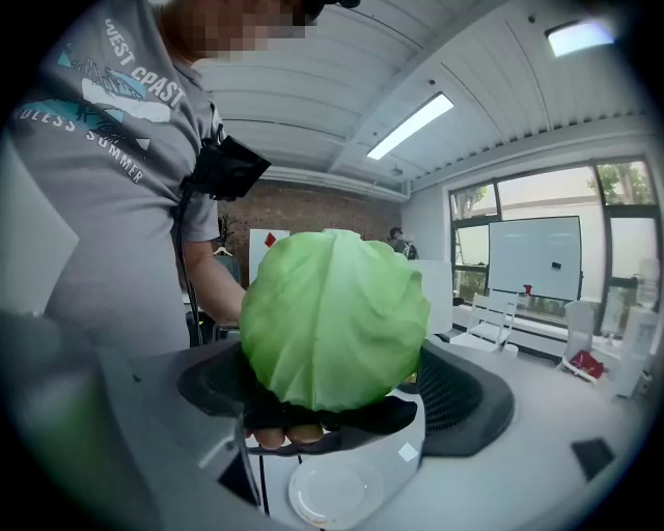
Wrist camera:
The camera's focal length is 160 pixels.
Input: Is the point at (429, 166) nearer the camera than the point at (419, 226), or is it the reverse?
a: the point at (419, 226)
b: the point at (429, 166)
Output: b
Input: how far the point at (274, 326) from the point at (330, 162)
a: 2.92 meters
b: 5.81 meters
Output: a
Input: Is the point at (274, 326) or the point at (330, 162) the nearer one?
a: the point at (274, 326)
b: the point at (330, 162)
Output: a
